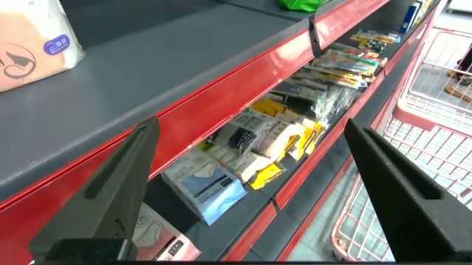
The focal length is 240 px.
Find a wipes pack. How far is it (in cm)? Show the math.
Pixel: (203, 183)
Endpoints: (184, 201), (222, 166)
Size in the image = √((222 − 184)² + (201 − 166)²) = 52 px
Real size ≈ 12.0 cm
Depth = focal length × real size ÷ size in the image = 240 × 12.0 ÷ 52 = 55.4 cm
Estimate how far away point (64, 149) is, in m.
0.145
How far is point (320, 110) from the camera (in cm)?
73.8
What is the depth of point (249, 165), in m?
0.599
